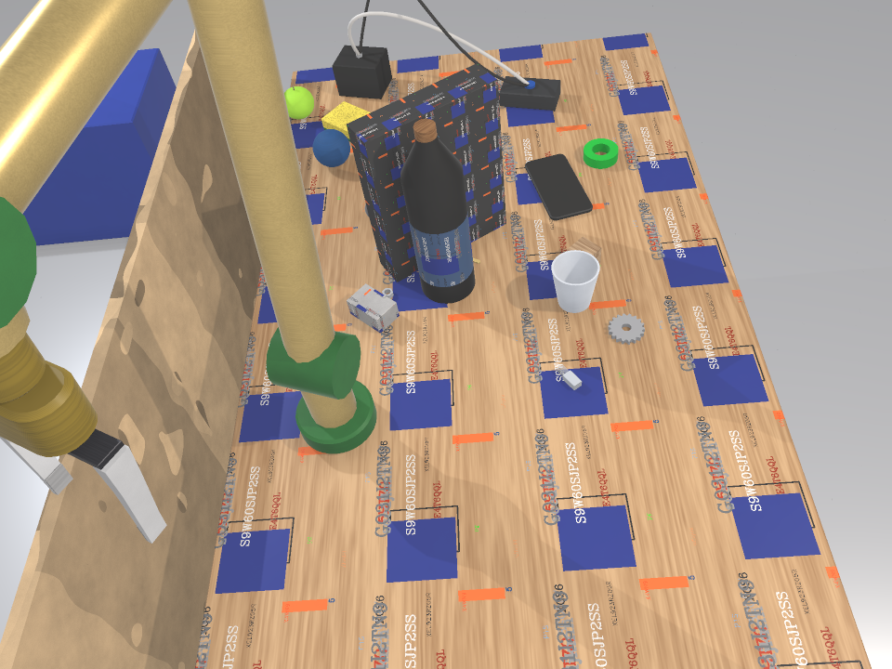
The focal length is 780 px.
Question: Please verify whether the lens is less than 2m from the ball near 331,148. True or false?
Answer: true

Question: quick check: the box near 373,308 or point 544,57 closer to cam?
Answer: the box near 373,308

Question: Camera distance of the cup near 574,272?
Answer: ~1.20m

Question: point 315,155 vs point 184,574, which is further away
Answer: point 315,155

Question: Find which of point 369,400 and the phone near 558,187 lies farther from the camera.
Answer: the phone near 558,187

Question: Not the pixel distance, the real one: how far is point 184,574 from point 421,309?
Answer: ~0.54m

Question: I'd like the distance from the camera to point 14,19.
Answer: ~3.28m

